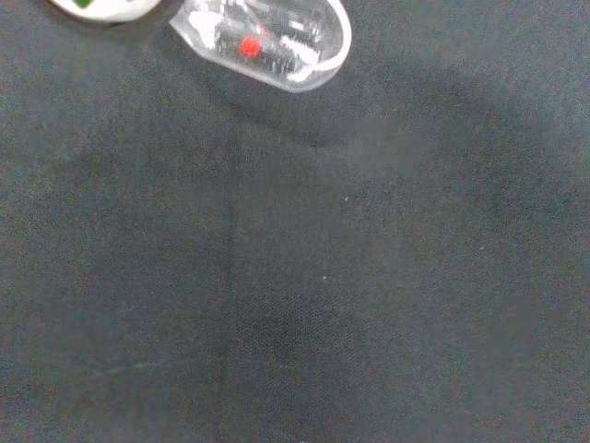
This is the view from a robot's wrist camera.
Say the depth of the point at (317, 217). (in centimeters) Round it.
About 19 cm from the camera.

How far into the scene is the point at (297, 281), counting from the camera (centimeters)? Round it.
Around 18 cm.

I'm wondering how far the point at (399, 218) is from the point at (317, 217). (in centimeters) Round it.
Estimated: 3 cm.

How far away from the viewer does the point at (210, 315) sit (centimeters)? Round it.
The point at (210, 315) sits about 17 cm away.

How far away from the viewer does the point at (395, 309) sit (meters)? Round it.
Roughly 0.18 m from the viewpoint.

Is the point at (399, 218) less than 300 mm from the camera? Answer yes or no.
Yes.

